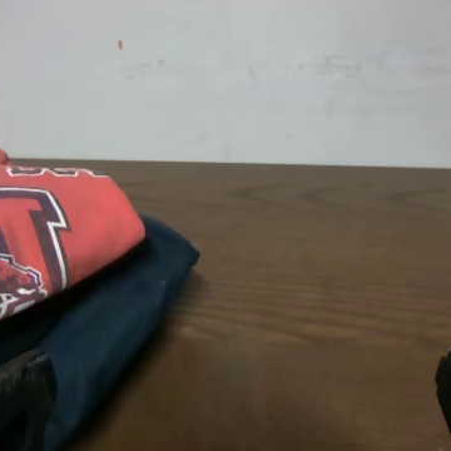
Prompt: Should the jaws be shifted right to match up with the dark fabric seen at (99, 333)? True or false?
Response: False.

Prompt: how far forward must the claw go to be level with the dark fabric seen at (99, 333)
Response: Counting only the direction the gripper points, the dark fabric seen at (99, 333) is ahead of the jaw tips by 12.2 cm.

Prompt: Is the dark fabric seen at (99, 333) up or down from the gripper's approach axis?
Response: To aim directly at the dark fabric seen at (99, 333), the end effector must shift, in its own frame, down.

